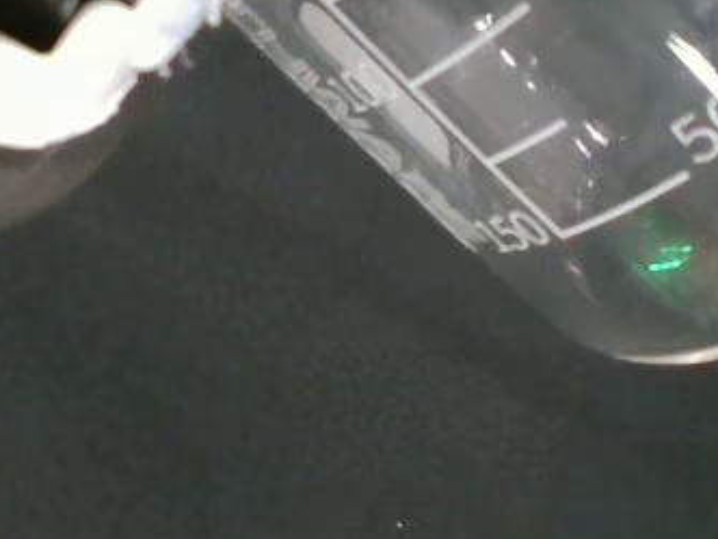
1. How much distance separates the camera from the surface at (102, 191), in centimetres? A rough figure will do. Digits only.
25
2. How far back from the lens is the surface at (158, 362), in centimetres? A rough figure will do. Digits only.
26
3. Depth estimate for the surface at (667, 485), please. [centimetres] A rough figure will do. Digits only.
31
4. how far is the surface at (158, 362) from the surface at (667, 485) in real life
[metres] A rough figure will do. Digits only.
0.13
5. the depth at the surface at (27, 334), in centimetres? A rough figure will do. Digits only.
24
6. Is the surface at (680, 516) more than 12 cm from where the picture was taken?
yes
